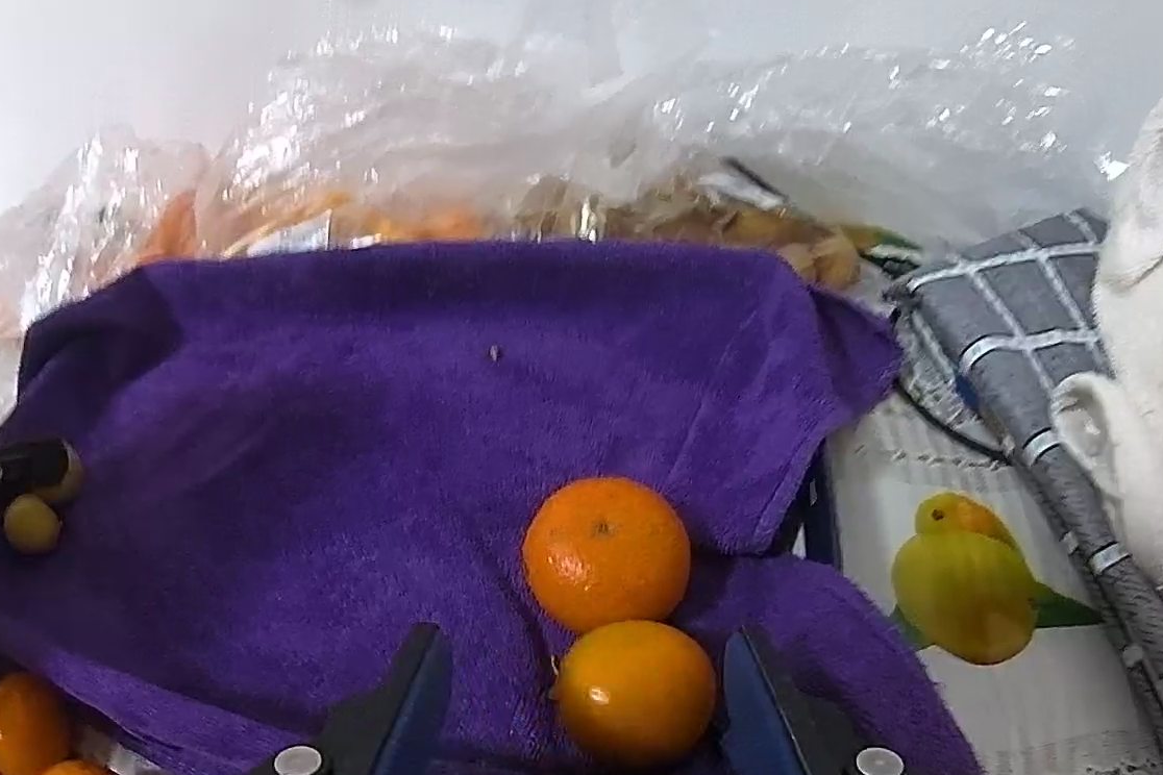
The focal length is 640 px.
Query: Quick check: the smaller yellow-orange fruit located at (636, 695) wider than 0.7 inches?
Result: yes
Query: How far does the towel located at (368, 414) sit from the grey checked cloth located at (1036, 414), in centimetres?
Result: 23 centimetres
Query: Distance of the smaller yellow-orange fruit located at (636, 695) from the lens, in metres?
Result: 0.13 metres
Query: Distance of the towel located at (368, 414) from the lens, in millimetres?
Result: 228 millimetres
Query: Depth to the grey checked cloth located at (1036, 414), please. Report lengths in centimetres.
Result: 17 centimetres
